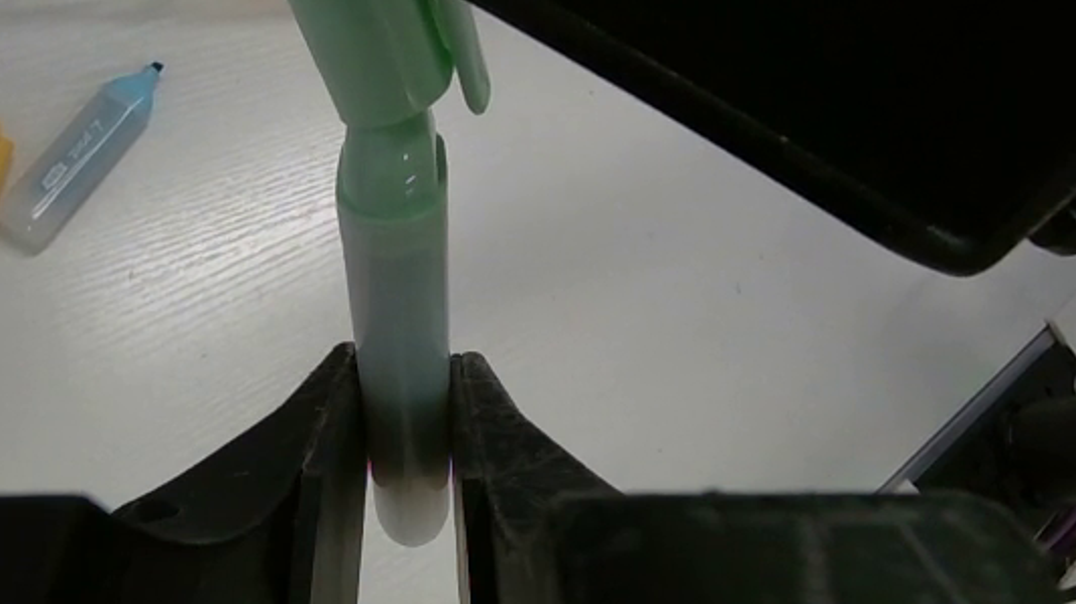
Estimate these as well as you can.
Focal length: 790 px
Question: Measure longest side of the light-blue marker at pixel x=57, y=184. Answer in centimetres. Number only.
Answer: 10.5

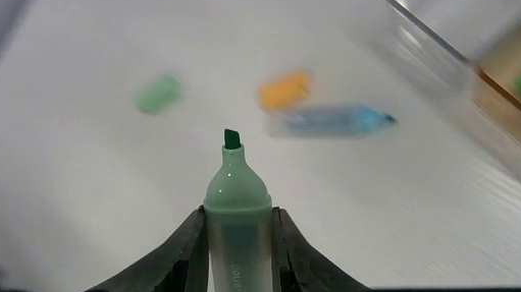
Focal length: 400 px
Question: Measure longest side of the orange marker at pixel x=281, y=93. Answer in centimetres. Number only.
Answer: 4.6

